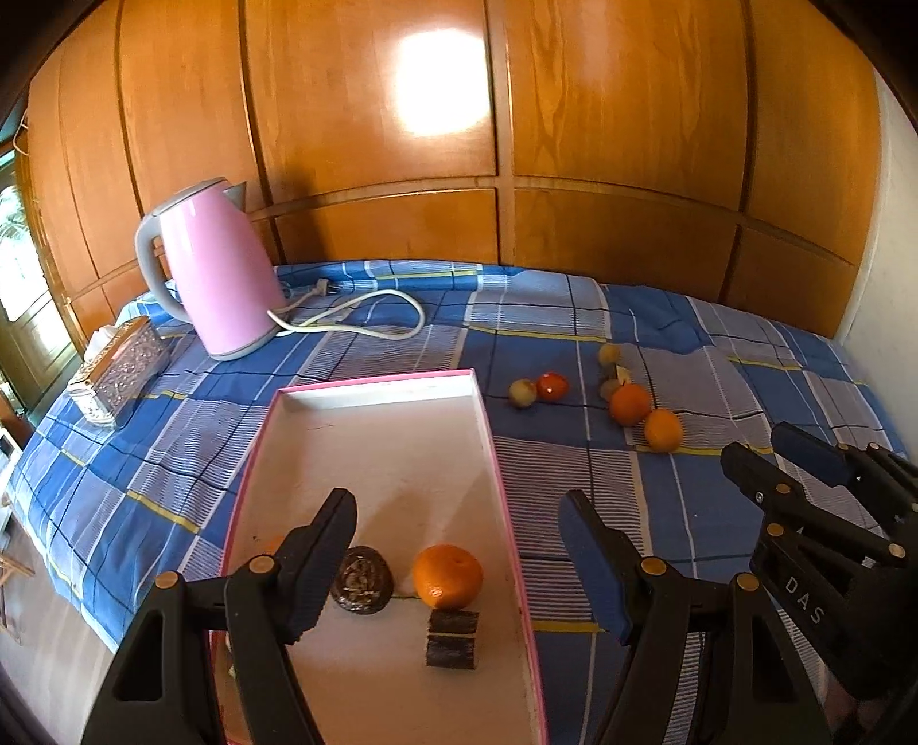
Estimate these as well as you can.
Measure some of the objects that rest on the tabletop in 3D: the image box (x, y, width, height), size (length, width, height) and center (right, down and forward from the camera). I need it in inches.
1. red cherry tomato: [536, 371, 33, 31], [1.1, 0.7, 0.7], [3.5, 0.6, 12.6] in

